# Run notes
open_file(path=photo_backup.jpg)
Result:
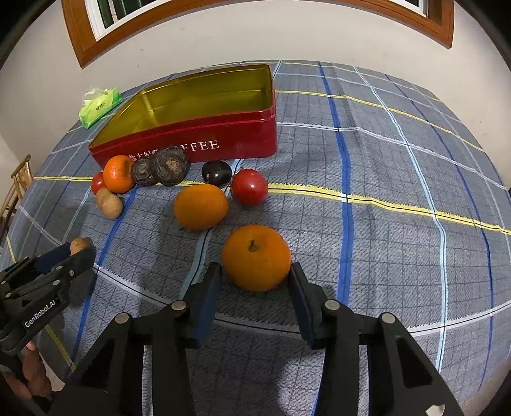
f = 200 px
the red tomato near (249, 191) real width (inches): 1.1
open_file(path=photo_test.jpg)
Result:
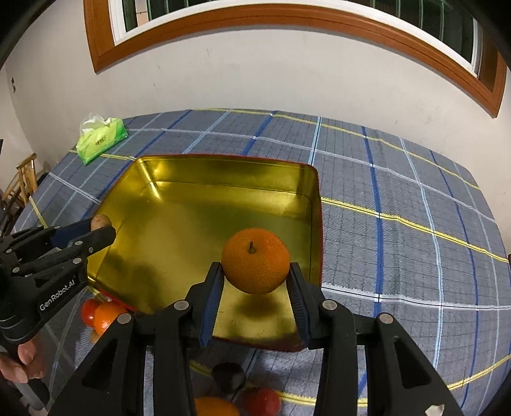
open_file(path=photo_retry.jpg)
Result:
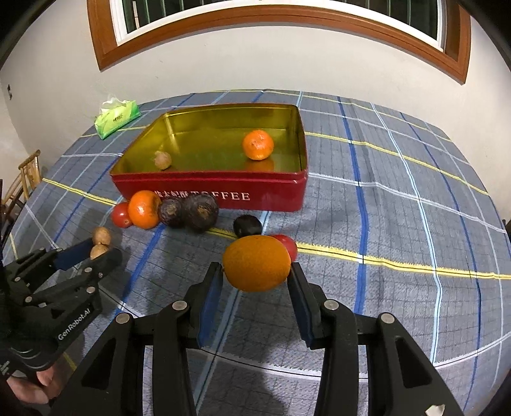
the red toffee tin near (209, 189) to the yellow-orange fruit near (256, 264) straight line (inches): 4.4
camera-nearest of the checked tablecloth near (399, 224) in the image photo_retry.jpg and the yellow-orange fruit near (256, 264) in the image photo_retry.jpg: yellow-orange fruit
